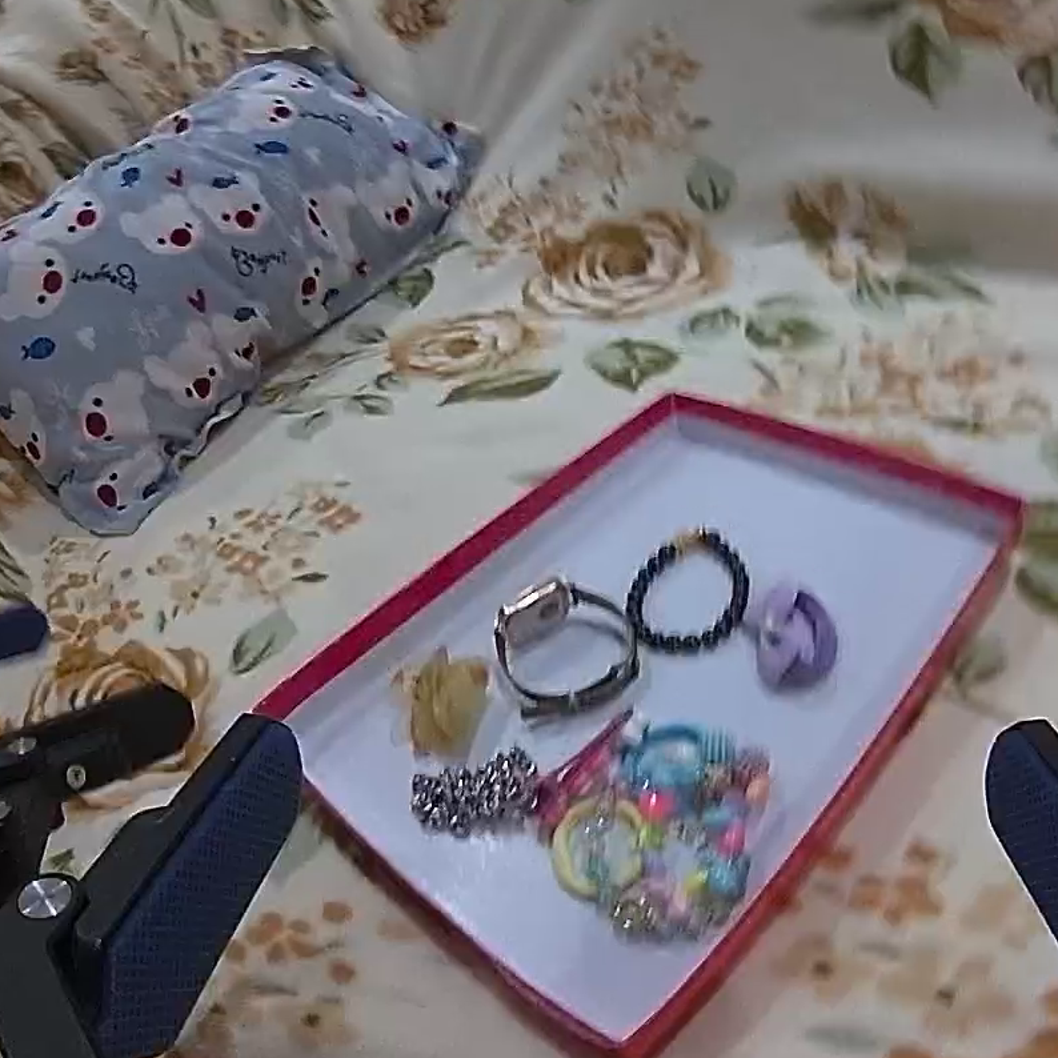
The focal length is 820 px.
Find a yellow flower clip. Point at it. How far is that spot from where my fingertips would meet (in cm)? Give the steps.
Where the fingertips would meet: pixel (643, 709), depth: about 12.9 cm
Yellow flower clip: pixel (445, 701), depth: about 30.7 cm
Ahead = object depth - fingertip depth = 30.7 - 12.9 = 17.8 cm
Right of the fingertips: about -7.6 cm
Down from the fingertips: about 4.9 cm
Straight-line distance = sqrt(ahead^2 + right^2 + down^2) = sqrt(17.8^2 + (-7.6)^2 + 4.9^2) = 20.0 cm
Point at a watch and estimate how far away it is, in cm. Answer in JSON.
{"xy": [557, 646], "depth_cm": 35.3}
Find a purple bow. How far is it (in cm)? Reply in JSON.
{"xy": [798, 632], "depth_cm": 31.8}
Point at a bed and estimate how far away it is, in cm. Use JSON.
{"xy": [1022, 209], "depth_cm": 53.4}
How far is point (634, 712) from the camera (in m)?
0.305
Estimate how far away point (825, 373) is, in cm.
53.0
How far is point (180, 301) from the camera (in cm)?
59.1
